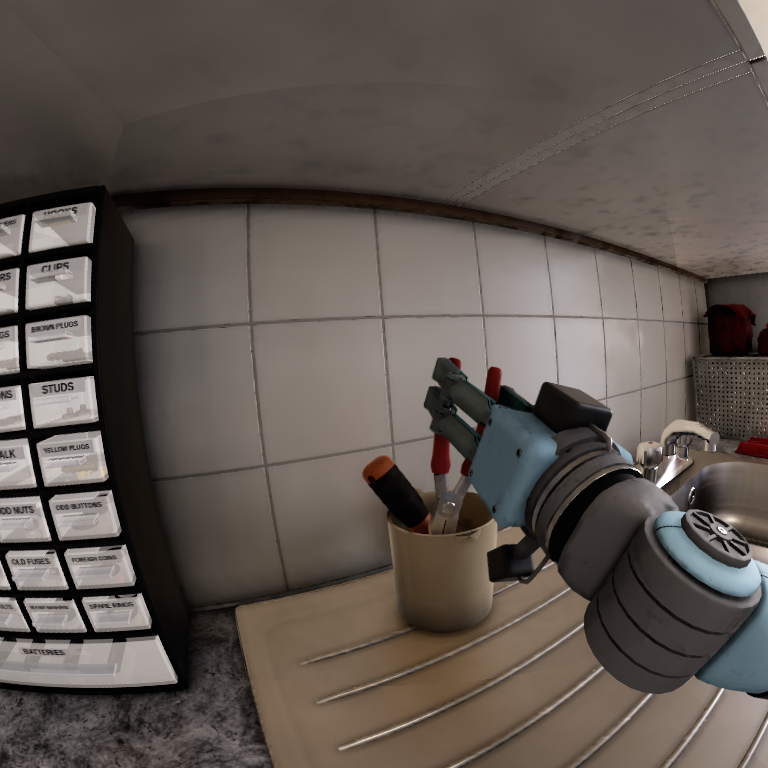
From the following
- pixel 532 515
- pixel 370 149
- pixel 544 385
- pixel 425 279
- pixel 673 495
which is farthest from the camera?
pixel 673 495

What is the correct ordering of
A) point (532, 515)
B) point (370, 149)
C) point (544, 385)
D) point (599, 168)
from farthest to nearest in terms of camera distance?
1. point (599, 168)
2. point (370, 149)
3. point (544, 385)
4. point (532, 515)

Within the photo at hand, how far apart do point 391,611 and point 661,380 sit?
830mm

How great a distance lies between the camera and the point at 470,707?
22.4cm

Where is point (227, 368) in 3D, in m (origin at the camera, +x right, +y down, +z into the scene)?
(-0.165, -0.016, 0.383)

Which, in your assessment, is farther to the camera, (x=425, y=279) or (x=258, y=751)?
(x=425, y=279)

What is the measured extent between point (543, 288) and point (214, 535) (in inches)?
23.16

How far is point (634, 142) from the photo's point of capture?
0.27 meters

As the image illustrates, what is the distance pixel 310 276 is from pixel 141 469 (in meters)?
0.27

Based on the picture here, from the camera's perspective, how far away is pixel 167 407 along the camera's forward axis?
14.04 inches

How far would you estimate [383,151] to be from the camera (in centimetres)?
32.5

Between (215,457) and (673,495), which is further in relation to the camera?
(673,495)

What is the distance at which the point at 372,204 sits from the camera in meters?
0.43

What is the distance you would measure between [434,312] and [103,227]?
0.39 m

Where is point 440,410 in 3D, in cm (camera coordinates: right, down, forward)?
(4.1, 1.9, 27.5)

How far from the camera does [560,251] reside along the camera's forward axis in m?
0.59

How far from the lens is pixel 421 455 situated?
48.6cm

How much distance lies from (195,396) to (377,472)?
0.670 feet

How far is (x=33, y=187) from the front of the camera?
0.23 meters

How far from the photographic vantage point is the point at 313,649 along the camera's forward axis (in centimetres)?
31.2

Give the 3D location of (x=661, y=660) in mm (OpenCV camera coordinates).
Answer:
(96, 96, 83)

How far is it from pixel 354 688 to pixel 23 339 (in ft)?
1.25

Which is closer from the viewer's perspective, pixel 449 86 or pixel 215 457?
pixel 449 86
